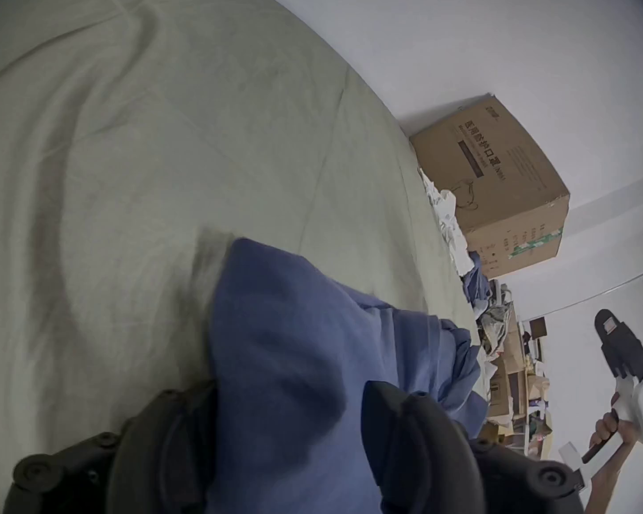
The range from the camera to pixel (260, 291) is 12.0cm.
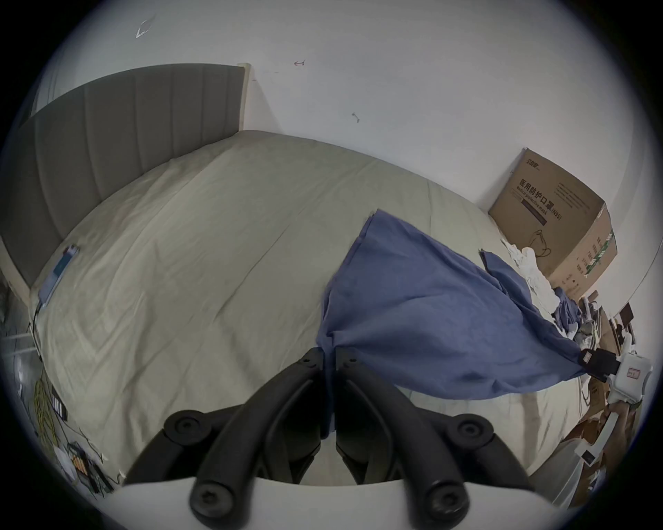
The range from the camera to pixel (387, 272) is 29.9cm.
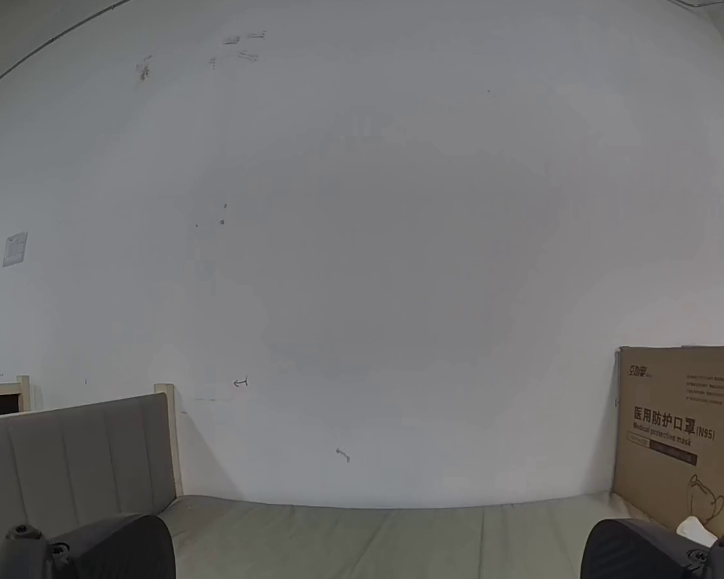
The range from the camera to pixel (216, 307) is 117.3cm.
